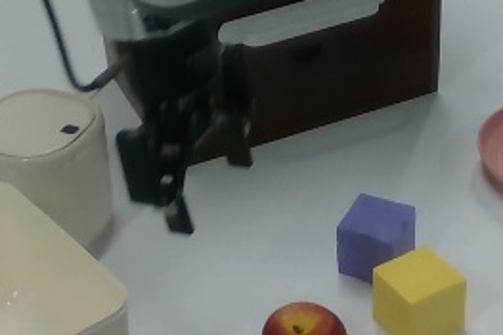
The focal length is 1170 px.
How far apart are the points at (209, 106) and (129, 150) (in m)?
0.083
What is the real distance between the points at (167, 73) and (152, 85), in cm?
1.6
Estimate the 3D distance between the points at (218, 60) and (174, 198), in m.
0.107
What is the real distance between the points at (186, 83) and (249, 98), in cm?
11.2
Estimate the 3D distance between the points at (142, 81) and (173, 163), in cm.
7.0
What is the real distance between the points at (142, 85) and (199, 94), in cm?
5.7
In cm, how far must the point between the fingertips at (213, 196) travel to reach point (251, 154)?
4.8
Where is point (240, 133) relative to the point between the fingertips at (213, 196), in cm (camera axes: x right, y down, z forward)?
2.1, -5.0, 0.8
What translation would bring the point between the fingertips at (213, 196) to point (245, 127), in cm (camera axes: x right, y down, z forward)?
2.6, -5.4, 0.8
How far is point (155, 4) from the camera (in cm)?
67.1
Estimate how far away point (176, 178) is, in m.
0.858
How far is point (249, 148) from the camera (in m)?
0.938
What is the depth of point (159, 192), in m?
0.842
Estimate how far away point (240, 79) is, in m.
0.919
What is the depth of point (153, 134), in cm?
84.3
